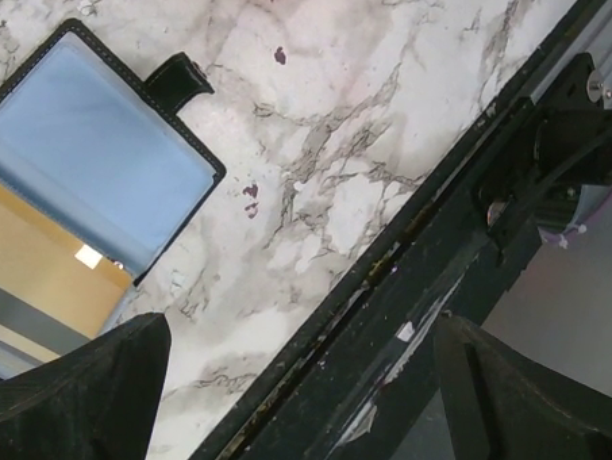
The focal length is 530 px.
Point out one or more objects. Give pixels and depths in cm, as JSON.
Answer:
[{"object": "tan card", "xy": [3, 255], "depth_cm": 22.6}, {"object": "card holder", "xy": [179, 79], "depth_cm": 25.7}]

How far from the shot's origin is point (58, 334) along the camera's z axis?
0.790 feet

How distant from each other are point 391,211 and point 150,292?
0.592 feet

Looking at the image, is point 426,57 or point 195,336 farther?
point 426,57

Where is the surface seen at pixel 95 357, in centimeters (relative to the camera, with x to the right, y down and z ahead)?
(-4.3, 2.6, 10.7)

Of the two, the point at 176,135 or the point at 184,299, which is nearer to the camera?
the point at 176,135

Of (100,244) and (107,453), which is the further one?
(100,244)

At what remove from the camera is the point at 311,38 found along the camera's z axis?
323 millimetres

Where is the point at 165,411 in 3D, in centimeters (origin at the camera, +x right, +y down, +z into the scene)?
(-8.1, 10.4, 30.0)

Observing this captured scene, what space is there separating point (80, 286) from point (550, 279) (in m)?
0.446

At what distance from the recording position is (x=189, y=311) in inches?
11.85

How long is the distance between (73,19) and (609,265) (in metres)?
0.592

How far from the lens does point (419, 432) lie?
436 millimetres

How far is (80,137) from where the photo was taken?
24.8cm

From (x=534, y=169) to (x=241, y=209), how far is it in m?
0.283

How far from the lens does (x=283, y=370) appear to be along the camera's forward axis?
34.8 cm

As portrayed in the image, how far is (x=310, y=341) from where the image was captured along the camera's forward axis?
0.358 m

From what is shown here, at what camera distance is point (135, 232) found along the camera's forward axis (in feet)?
0.880
